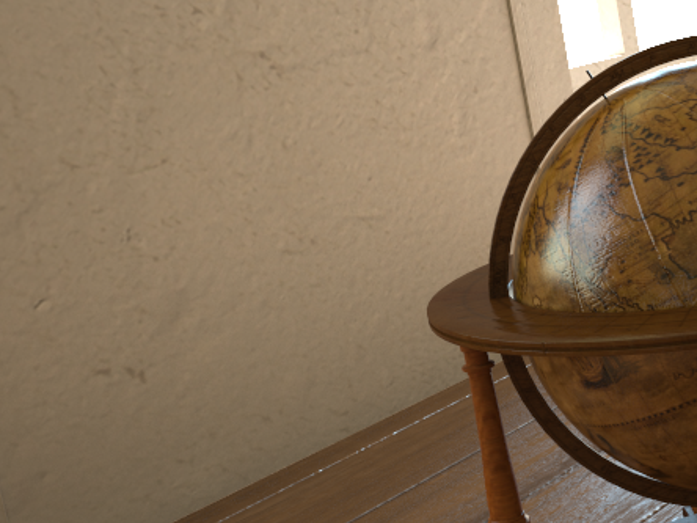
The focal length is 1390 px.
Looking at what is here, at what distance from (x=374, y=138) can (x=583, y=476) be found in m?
1.85

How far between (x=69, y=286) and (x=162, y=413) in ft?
1.92

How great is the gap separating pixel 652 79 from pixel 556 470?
224 centimetres

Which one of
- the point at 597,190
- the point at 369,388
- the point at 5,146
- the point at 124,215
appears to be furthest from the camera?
the point at 369,388

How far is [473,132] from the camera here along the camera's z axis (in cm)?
624

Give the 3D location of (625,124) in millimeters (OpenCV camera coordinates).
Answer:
(536, -265, 2657)

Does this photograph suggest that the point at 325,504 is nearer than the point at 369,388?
Yes

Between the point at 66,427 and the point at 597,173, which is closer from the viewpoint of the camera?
the point at 597,173

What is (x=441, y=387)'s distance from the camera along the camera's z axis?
19.9 ft

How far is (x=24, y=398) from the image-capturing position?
15.3 feet

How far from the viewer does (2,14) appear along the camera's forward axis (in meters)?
4.65

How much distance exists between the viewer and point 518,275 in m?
2.83

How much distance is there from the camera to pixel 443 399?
5906 mm

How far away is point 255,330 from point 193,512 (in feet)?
2.33

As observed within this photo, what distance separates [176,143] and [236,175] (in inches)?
11.3

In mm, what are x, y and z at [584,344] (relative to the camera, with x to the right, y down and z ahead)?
(409, 145, 2389)

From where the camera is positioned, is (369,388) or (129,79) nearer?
(129,79)

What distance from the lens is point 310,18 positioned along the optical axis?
557 cm

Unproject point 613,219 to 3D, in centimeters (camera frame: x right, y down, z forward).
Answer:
(49, -8, 256)

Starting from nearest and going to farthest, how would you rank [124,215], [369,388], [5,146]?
[5,146] < [124,215] < [369,388]

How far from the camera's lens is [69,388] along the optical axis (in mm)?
4792

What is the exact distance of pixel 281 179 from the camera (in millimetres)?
5454

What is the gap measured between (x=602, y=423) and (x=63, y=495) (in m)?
2.56
